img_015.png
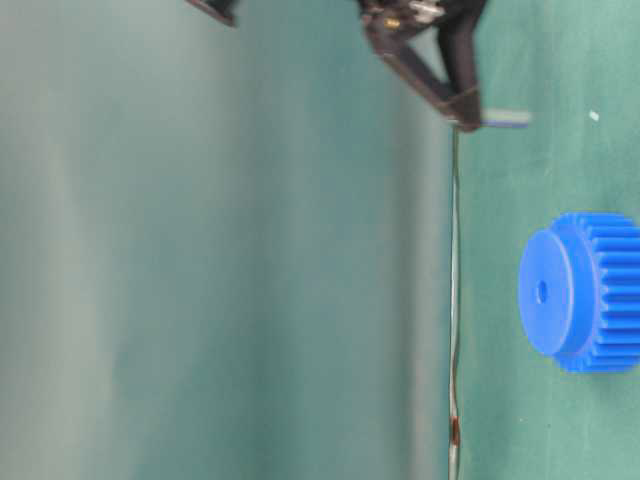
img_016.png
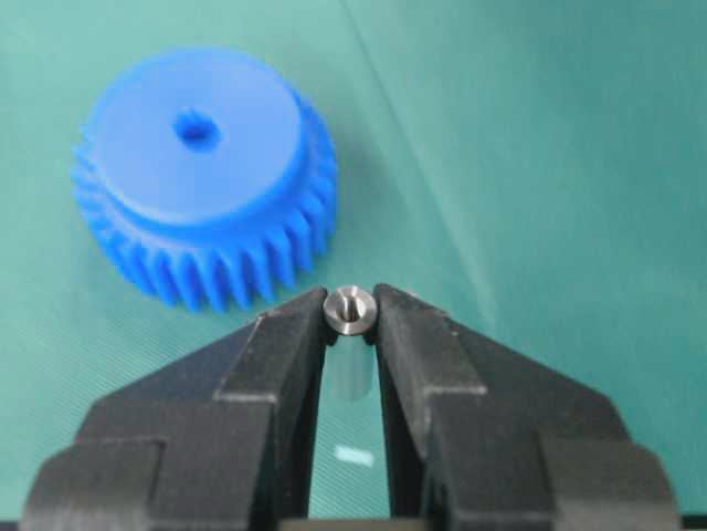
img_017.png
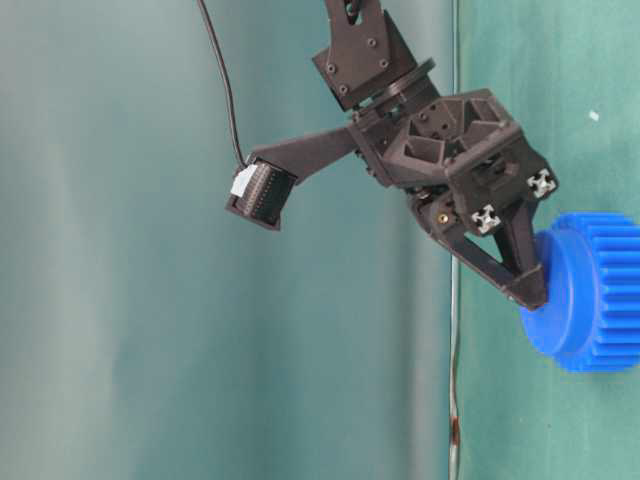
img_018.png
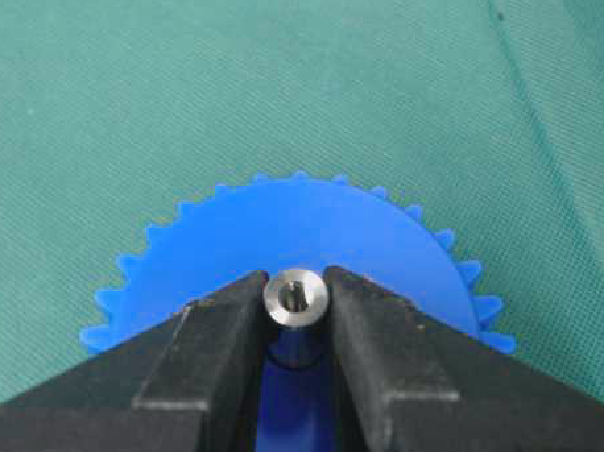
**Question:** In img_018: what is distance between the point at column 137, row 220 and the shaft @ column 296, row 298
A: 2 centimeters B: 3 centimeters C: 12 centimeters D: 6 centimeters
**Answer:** D

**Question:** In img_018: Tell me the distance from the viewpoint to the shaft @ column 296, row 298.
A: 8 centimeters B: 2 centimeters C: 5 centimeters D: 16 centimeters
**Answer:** D

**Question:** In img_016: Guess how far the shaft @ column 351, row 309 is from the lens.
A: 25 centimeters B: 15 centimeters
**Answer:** B

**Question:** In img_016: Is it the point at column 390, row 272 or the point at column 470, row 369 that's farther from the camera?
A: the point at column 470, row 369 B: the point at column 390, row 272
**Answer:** B

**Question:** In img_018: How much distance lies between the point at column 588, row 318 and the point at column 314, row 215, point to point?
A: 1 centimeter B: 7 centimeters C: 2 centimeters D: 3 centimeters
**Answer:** B

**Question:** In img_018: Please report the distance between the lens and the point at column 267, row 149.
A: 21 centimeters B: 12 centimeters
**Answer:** A

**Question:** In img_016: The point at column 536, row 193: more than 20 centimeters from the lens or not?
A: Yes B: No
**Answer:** A

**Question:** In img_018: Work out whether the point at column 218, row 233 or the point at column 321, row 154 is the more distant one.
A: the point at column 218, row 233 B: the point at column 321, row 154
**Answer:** B

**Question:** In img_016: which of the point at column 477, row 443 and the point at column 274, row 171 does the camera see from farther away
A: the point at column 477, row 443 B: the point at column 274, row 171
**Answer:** B

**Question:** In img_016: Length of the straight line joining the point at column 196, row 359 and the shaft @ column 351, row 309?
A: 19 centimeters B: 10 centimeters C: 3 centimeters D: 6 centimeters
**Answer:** D

